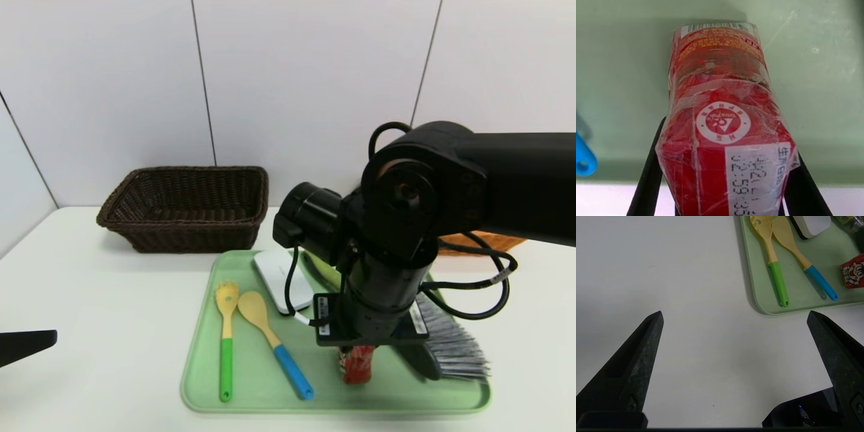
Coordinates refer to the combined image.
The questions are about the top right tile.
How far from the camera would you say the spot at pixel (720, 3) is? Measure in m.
About 0.15 metres from the camera.
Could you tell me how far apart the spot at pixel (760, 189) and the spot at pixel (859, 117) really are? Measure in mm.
roughly 120 millimetres
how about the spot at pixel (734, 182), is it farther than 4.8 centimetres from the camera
yes
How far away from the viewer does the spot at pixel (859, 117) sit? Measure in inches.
Roughly 7 inches.
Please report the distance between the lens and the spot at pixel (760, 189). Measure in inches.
3 inches, roughly.
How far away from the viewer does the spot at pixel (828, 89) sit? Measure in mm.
Roughly 177 millimetres from the viewpoint.
